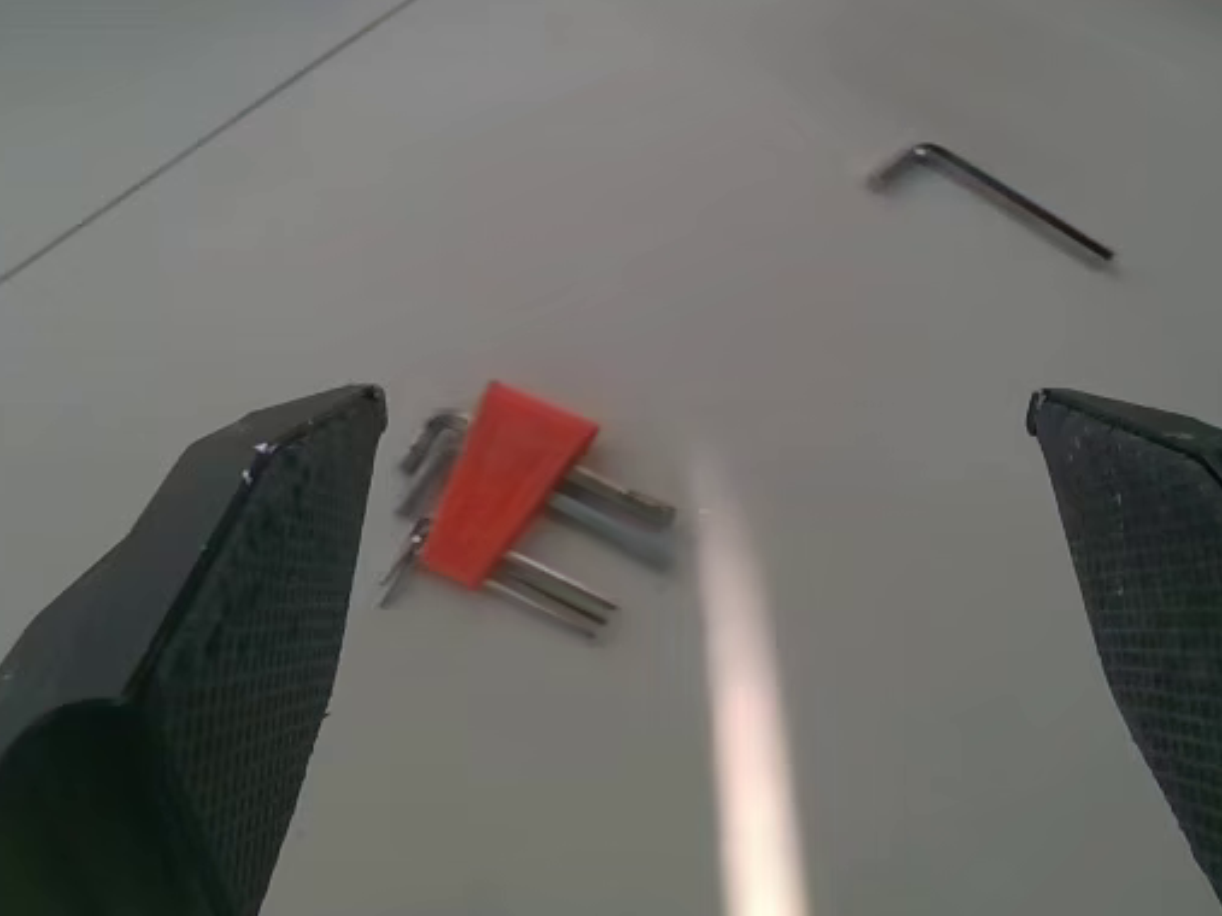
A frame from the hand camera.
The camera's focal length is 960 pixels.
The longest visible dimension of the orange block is 47 mm.
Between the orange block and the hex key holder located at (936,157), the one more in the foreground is the orange block.
